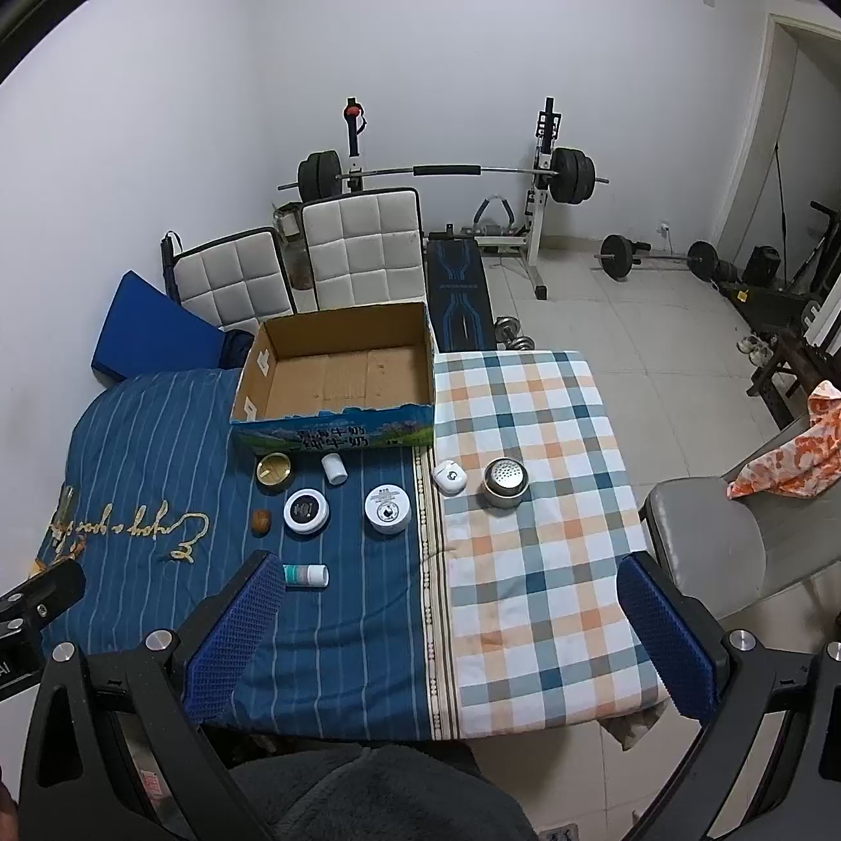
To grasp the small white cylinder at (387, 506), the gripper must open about 6.8 cm.
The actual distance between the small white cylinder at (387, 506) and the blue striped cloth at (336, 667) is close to 24.5 cm.
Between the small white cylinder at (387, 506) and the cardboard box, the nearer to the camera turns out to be the small white cylinder.
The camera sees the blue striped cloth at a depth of 45.6 cm.
